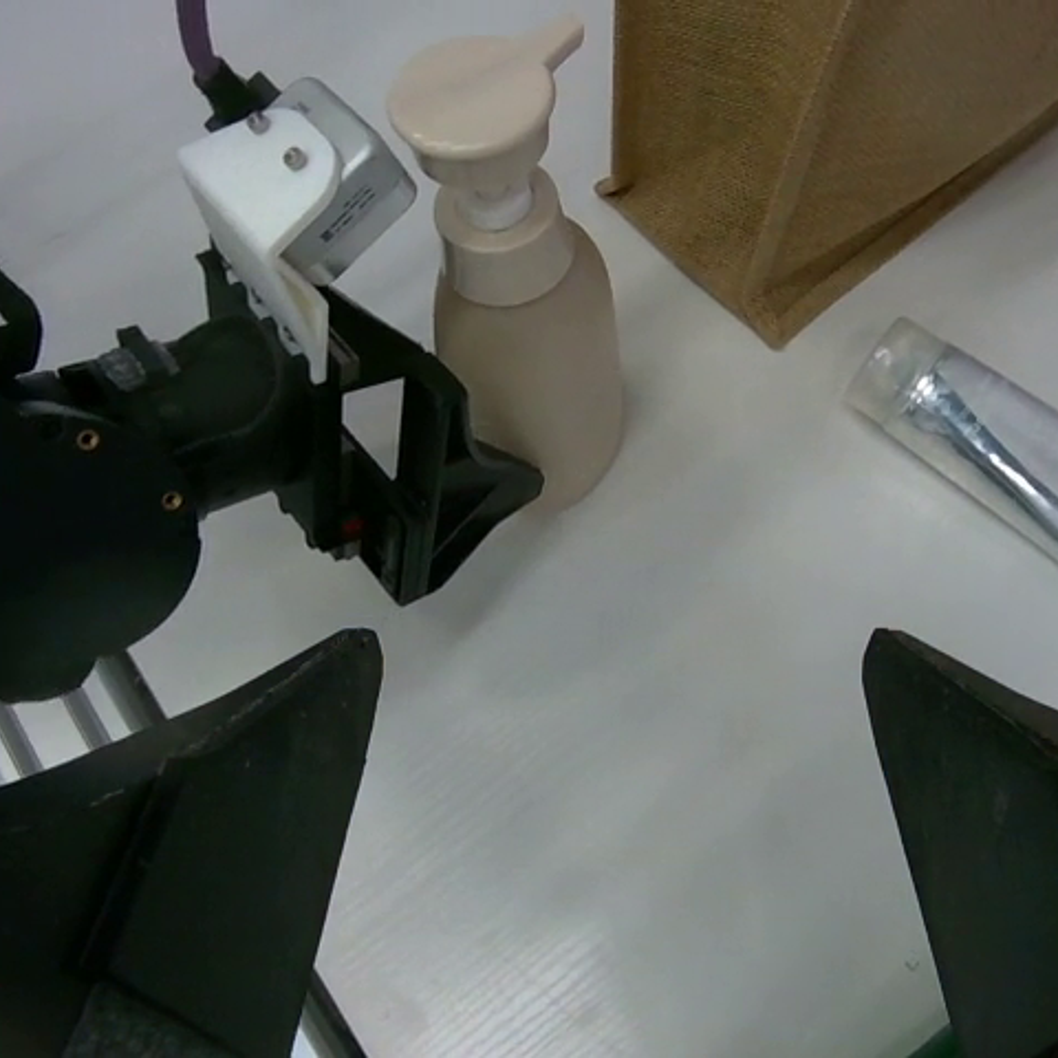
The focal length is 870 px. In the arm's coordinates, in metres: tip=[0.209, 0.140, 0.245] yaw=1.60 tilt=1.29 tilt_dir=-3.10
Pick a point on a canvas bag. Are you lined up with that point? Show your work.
Canvas bag: at (799, 137)
Where the gripper would land if it went straight down: (641, 812)
Error right in the picture: about 0.067 m
Error up in the picture: about 0.243 m
Picture right, in the arm's axes = (cos(yaw), sin(yaw)) = (cos(1.60), sin(1.60)) = (-0.029, 1.000)
Picture up, in the arm's axes = (-sin(yaw), cos(yaw)) = (-1.000, -0.029)
Move = error right * picture right + error up * picture up = 0.067 * (-0.029, 1.000) + 0.243 * (-1.000, -0.029) = (-0.245, 0.060) m
New position = tip + move = (0.209, 0.140) + (-0.245, 0.060) = (-0.036, 0.200) m
Length of the move = sqrt((-0.245)^2 + 0.060^2) = 0.252 m
Lined up (within 0.02 m)? 0.252 >= 0.02, so no
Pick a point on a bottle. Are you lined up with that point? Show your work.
Bottle: at (523, 307)
Where the gripper would land if it went straight down: (641, 812)
Error right in the picture: about -0.038 m
Error up in the picture: about 0.153 m
Picture right, in the arm's axes = (cos(yaw), sin(yaw)) = (cos(1.60), sin(1.60)) = (-0.029, 1.000)
Picture up, in the arm's axes = (-sin(yaw), cos(yaw)) = (-1.000, -0.029)
Move = error right * picture right + error up * picture up = -0.038 * (-0.029, 1.000) + 0.153 * (-1.000, -0.029) = (-0.152, -0.042) m
New position = tip + move = (0.209, 0.140) + (-0.152, -0.042) = (0.057, 0.098) m
Length of the move = sqrt((-0.152)^2 + (-0.042)^2) = 0.158 m
Lined up (within 0.02 m)? 0.158 >= 0.02, so no
